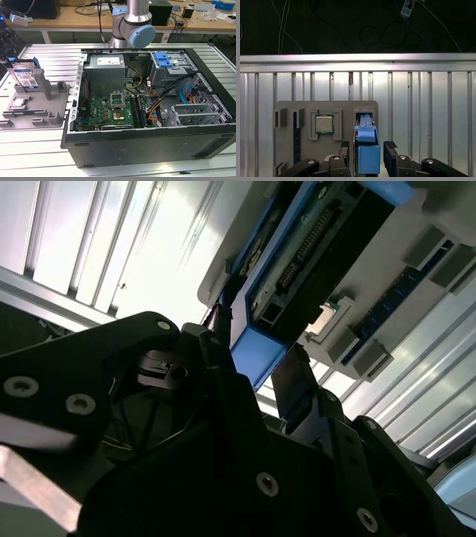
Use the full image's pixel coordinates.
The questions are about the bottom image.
How far from the camera would you say the disk located at <312, 248> is?
Approx. 11.7 cm
What distance separates the disk located at <312, 248> from the spot at pixel <375, 523>?
Approx. 9.6 cm
Of the two, the spot at pixel <372, 304> and the spot at pixel <201, 433>, which one is farther back?
The spot at pixel <372, 304>
From this vantage point, how far off is the spot at pixel <375, 523>?
Approx. 6.9 cm
